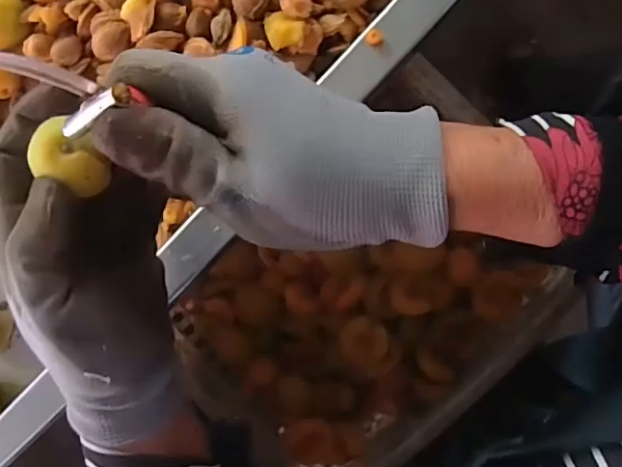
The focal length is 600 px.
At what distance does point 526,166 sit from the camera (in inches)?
9.00

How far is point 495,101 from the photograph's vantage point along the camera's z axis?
2.550 feet

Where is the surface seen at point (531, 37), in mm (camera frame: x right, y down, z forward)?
(309, -255, 740)

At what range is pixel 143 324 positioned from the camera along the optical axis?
0.263 metres

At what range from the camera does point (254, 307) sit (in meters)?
0.573

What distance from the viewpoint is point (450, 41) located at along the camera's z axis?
2.496 ft

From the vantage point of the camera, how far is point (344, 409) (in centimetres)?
58.4

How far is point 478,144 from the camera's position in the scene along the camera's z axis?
233 millimetres

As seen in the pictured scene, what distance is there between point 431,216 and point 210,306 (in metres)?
0.397

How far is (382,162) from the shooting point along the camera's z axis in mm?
217

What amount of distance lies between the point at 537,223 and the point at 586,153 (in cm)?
3.5

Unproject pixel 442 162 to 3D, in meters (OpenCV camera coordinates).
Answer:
(0.050, -0.026, 0.222)

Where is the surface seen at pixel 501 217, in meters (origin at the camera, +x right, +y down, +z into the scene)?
(0.078, -0.005, 0.233)

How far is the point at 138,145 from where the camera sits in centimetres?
20.1
